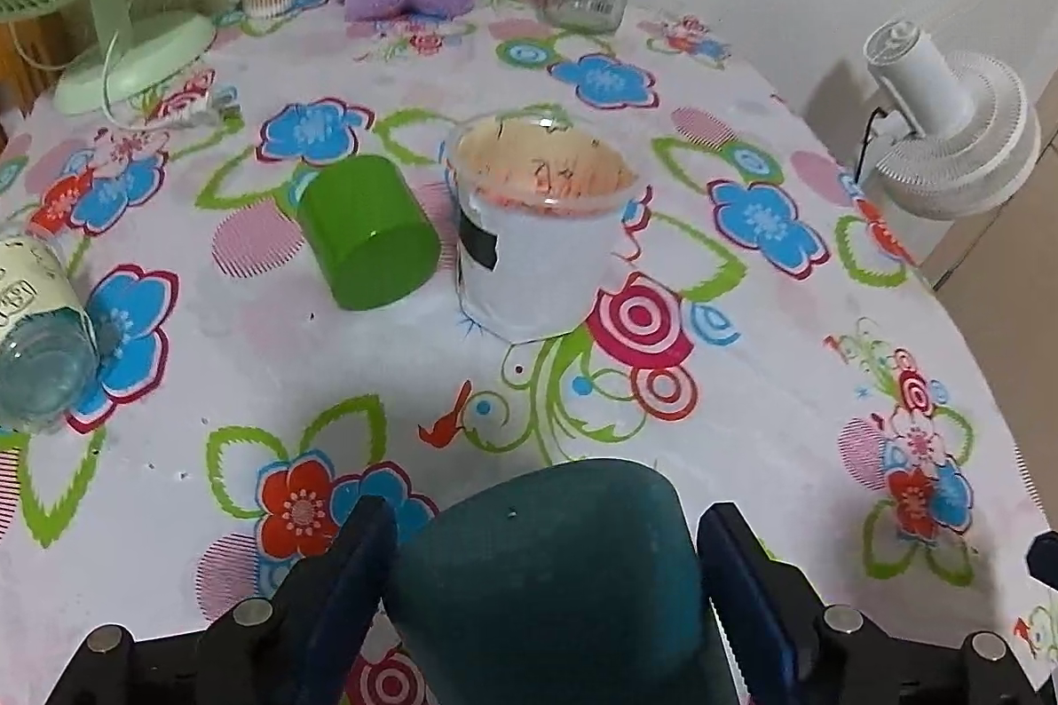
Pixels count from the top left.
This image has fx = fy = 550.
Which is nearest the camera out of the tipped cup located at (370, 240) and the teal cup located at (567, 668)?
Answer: teal cup
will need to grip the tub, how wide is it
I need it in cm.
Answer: 6
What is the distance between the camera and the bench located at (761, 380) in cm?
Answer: 24
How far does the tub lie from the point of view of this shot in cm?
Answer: 19
